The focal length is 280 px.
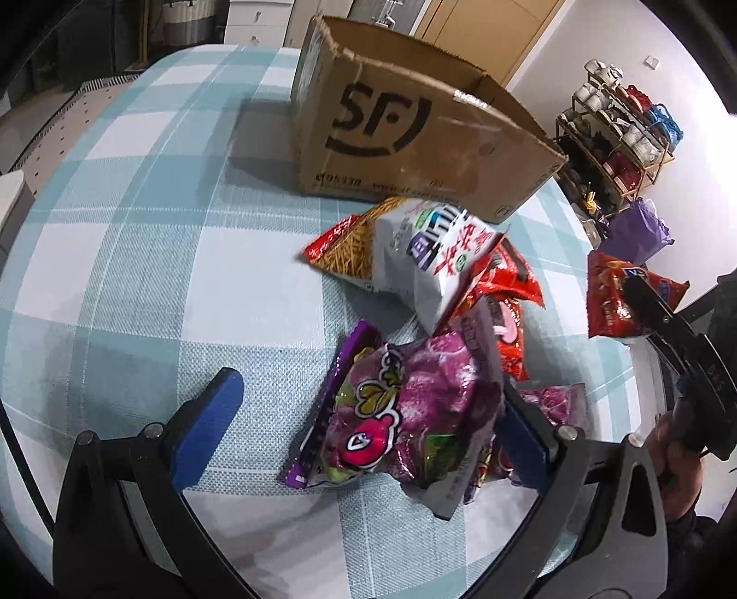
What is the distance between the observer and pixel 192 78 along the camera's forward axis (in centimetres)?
23.4

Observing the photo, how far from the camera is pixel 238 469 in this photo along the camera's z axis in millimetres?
105

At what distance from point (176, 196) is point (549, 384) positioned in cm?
31.7

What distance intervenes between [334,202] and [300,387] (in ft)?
0.421

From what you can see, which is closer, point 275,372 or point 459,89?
point 275,372

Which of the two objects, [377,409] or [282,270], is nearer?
[377,409]

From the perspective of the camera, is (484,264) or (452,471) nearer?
(452,471)

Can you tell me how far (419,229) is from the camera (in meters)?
0.135

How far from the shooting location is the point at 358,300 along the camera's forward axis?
16.7 centimetres

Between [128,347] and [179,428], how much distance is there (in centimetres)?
8.3

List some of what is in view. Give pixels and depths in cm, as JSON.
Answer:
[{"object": "orange-and-red bag", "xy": [346, 249], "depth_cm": 15.8}, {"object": "purple snack bag", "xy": [401, 415], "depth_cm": 9.8}, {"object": "white bag", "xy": [433, 258], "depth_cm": 13.0}]

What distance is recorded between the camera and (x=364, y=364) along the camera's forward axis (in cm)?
12.4

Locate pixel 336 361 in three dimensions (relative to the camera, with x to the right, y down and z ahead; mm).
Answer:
(-13, 37, 144)

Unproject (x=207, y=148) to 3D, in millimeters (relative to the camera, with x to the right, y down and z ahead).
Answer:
(-124, -115, 187)

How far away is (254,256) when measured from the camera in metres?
0.159

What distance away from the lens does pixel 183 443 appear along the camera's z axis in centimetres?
6.0

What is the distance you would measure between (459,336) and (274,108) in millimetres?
271

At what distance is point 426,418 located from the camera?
3.78 inches
